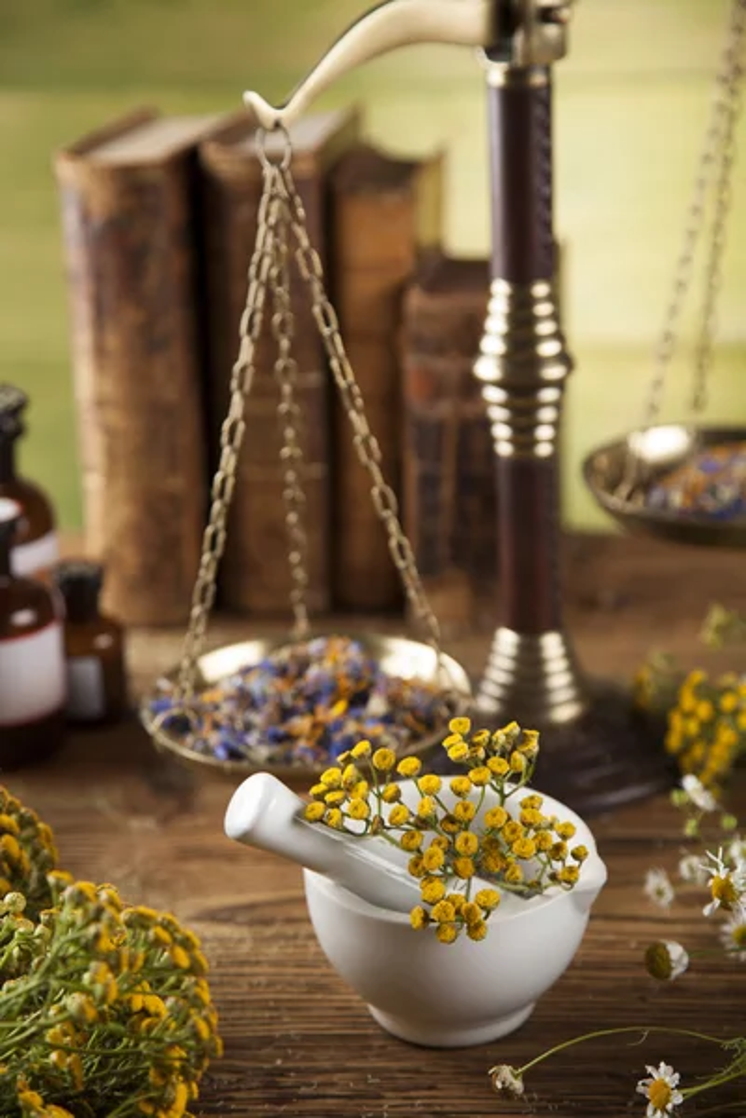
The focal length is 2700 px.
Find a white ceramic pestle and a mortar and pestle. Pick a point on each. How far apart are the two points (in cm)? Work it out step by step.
White ceramic pestle: pixel (317, 845), depth: about 82.4 cm
Mortar and pestle: pixel (386, 934), depth: about 82.5 cm
Offset across the image: about 3.5 cm
Depth offset = 82.5 - 82.4 = 0.1 cm
Straight-line distance = sqrt(offset across the image^2 + depth offset^2) = sqrt(3.5^2 + 0.1^2) = 3.5 cm
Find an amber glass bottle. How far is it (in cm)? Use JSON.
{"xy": [90, 647], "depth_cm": 108.8}
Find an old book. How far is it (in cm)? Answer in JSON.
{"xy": [137, 356], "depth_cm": 115.7}
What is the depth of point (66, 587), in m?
1.086
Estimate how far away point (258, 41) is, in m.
1.340
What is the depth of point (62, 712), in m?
1.066
